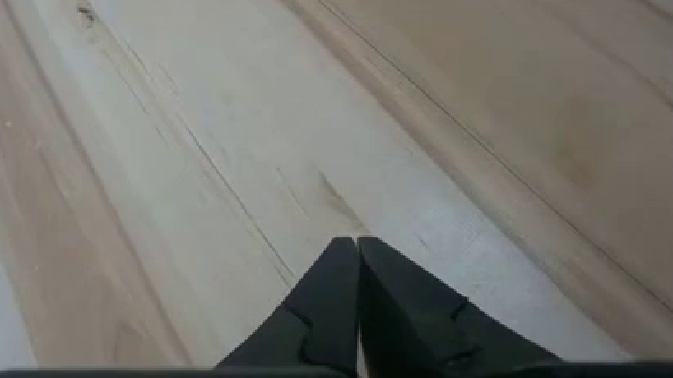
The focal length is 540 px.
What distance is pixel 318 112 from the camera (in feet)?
0.487

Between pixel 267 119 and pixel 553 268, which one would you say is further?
pixel 267 119

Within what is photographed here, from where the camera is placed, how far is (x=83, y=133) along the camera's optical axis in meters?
0.161

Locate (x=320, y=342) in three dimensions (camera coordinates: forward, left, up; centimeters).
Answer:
(6.4, 0.2, -1.8)

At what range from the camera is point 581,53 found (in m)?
0.141

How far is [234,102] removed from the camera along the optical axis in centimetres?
15.5

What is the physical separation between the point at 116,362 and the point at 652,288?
0.122 metres

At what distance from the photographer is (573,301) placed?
0.117 m

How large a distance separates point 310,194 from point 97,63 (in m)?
0.093

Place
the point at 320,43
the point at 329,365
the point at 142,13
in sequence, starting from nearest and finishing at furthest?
the point at 329,365 → the point at 320,43 → the point at 142,13

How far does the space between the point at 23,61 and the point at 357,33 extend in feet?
0.394

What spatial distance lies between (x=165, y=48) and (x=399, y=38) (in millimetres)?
76

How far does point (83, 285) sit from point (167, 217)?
0.028 metres

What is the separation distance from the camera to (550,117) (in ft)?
0.442

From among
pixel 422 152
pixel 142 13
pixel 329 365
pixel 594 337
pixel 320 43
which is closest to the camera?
pixel 329 365

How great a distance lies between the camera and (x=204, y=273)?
0.135 metres

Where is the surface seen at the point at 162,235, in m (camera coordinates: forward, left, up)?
(0.141, 0.047, -0.013)

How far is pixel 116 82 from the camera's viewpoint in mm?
168

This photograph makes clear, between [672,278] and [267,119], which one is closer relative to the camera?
[672,278]

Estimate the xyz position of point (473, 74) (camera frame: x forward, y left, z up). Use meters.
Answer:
(0.144, -0.036, 0.031)

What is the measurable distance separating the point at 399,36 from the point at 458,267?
0.069 meters

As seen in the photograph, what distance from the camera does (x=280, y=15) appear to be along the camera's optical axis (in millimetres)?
166

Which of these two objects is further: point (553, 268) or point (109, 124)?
point (109, 124)
